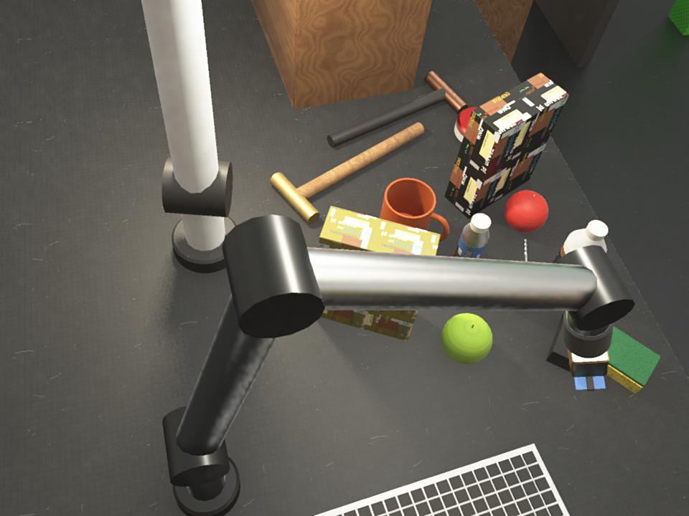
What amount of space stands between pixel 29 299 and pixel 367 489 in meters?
0.59

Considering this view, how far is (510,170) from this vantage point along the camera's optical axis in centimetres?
117.8

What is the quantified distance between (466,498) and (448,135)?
695mm

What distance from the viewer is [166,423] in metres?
0.77

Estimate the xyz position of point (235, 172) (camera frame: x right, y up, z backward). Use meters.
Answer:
(-0.196, 0.154, -1.231)

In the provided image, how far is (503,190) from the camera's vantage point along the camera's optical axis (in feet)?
4.03

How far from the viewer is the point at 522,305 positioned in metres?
0.67

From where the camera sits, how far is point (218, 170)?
0.98 metres

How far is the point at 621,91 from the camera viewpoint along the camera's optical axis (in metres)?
2.86

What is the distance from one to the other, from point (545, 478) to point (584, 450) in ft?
0.29

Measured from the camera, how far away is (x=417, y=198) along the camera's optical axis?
1.16 m

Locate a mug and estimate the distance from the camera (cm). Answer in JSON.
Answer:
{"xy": [411, 204], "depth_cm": 118.2}

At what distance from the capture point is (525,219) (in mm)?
1160

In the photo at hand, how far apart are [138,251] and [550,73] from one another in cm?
227.7

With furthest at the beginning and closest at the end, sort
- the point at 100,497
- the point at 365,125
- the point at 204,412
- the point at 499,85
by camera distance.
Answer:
1. the point at 499,85
2. the point at 365,125
3. the point at 100,497
4. the point at 204,412

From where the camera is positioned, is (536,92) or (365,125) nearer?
(536,92)

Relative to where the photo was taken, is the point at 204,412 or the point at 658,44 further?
the point at 658,44

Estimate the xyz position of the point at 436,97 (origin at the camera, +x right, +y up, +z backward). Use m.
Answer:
(0.181, 0.319, -1.353)
